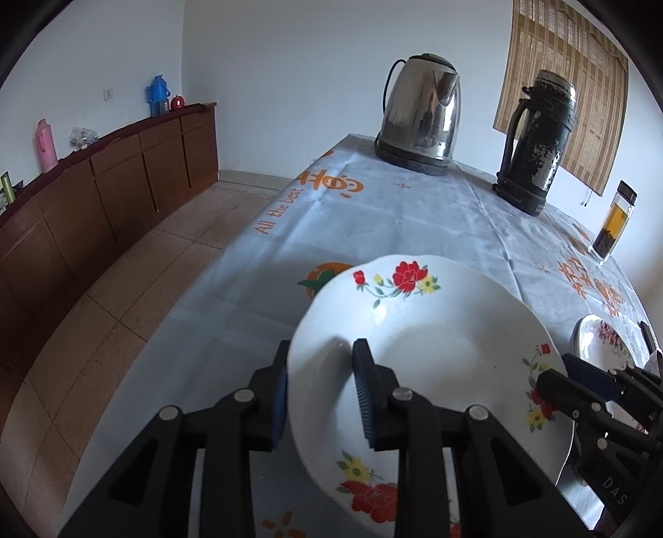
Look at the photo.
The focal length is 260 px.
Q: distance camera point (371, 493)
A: ~7.1 centimetres
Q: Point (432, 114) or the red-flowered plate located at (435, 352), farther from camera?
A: point (432, 114)
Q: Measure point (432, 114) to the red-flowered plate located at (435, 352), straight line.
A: ~43.2 centimetres
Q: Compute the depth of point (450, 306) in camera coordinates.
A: ~16.2 centimetres
